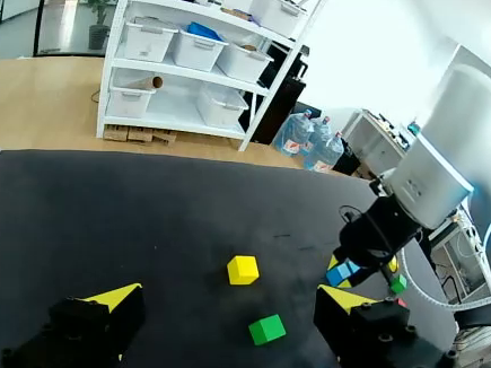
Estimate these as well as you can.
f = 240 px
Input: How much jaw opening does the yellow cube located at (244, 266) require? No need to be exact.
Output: A grasp on the yellow cube located at (244, 266) requires a jaw opening of about 4cm.
